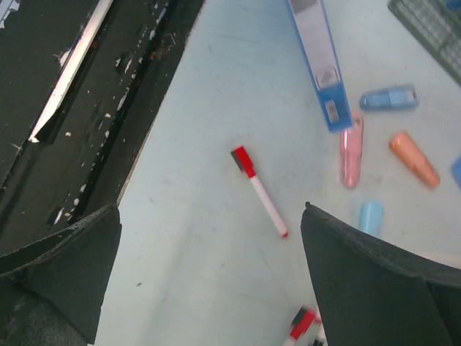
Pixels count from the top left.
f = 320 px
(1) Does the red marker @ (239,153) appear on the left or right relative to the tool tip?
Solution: With respect to the fingers, the red marker @ (239,153) is located on the right.
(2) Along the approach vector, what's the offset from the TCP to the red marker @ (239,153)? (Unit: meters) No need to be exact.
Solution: Moving straight along its axis, the tool tip reaches the level of the red marker @ (239,153) after 0.14 meters.
